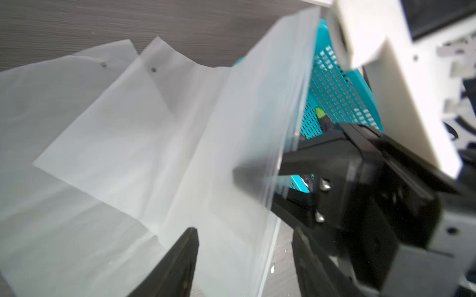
Q1. distance left right from fingers to the basket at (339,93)?
A. right: 0.214 meters
B. left: 0.214 meters
A1. A

Q2. Along the approach axis only, how far from the fingertips to the basket?
A. 0.147 meters
B. 0.070 meters
C. 0.310 meters
A2. C

Q3. How far do you have to raise or lower the gripper, in its own frame, to point straight at the basket?
A3. up: 0.014 meters

